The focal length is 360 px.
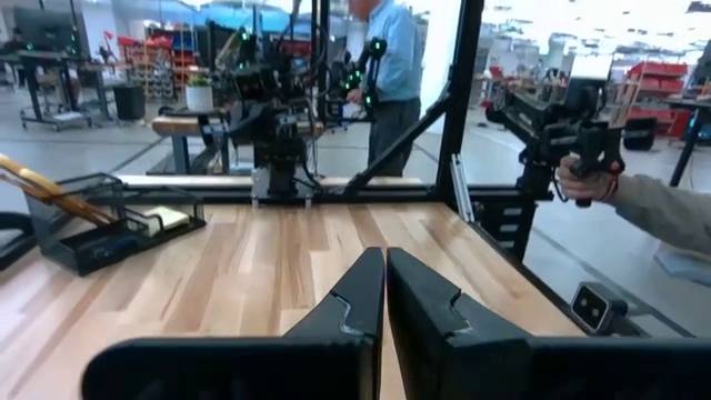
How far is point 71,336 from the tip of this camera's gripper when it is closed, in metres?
0.427

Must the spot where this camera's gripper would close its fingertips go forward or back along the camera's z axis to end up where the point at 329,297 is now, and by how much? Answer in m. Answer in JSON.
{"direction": "back", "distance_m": 0.039}

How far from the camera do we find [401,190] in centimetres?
84.2

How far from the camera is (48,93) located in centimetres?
455.3

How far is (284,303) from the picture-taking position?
1.480 feet

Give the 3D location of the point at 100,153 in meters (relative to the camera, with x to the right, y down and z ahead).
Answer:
(-2.731, -0.520, 3.781)

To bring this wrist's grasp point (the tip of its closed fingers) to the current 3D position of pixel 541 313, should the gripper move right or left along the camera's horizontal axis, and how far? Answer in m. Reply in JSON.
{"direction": "right", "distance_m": 0.228}

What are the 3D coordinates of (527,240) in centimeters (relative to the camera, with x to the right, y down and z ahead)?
(42.1, 9.4, 89.1)

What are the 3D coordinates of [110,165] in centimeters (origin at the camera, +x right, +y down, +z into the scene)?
(-238.7, -36.6, 344.1)

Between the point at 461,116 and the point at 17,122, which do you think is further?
the point at 17,122

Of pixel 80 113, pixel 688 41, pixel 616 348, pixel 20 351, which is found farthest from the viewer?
pixel 80 113

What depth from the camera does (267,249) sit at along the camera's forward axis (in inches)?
22.66

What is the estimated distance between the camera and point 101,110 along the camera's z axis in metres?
4.754

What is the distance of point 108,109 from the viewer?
4.779 meters

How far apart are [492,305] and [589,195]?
12.12 inches

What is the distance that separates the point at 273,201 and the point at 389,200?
0.252 metres

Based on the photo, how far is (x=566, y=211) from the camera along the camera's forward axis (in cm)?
337.7

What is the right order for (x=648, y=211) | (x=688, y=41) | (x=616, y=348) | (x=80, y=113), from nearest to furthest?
(x=616, y=348)
(x=648, y=211)
(x=688, y=41)
(x=80, y=113)

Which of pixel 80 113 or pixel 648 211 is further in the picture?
pixel 80 113

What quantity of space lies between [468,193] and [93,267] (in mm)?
665

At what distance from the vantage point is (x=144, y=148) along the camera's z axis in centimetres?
405.3

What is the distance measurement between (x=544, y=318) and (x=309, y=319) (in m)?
0.479

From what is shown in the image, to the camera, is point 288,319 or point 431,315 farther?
point 288,319

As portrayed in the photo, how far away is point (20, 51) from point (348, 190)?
570.0 centimetres

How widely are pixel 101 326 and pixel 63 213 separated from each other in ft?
0.641

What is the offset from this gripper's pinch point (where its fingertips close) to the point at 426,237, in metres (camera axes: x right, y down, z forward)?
(0.114, 0.043, 0.547)

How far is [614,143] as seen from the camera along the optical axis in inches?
23.62
